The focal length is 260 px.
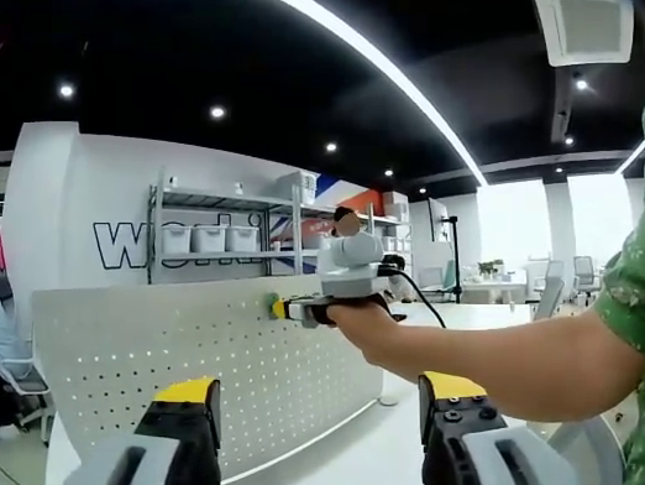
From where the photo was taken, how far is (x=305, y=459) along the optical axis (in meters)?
0.384

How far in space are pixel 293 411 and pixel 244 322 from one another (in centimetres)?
21.4

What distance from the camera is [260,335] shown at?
1.292ft

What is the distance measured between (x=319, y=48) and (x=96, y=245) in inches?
108.51

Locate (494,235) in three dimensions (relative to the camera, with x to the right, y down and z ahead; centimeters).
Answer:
(381.2, -20.2, 487.7)

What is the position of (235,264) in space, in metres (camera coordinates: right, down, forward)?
(-1.022, 0.248, 2.946)

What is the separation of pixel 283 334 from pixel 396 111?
10.787ft

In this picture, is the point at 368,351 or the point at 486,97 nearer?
the point at 368,351

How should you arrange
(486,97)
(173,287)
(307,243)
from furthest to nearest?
(307,243) > (486,97) > (173,287)

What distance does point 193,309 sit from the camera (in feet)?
1.052

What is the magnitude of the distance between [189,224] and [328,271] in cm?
270.7

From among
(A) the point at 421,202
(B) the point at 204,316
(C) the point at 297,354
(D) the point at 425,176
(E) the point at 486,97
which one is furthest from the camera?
(A) the point at 421,202

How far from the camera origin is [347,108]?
2867 millimetres

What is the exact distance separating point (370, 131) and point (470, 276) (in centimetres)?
251.0

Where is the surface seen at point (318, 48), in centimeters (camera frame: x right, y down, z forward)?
(-2.4, -174.8, 188.5)

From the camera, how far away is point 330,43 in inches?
72.07

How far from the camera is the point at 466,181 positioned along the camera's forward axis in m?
5.169

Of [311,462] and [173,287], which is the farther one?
[311,462]

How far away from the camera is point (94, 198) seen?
1802 millimetres

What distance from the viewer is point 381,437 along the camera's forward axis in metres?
0.445

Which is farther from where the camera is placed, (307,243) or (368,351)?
(307,243)

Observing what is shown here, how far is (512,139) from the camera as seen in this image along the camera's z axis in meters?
3.211

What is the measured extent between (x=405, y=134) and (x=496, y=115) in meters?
1.410
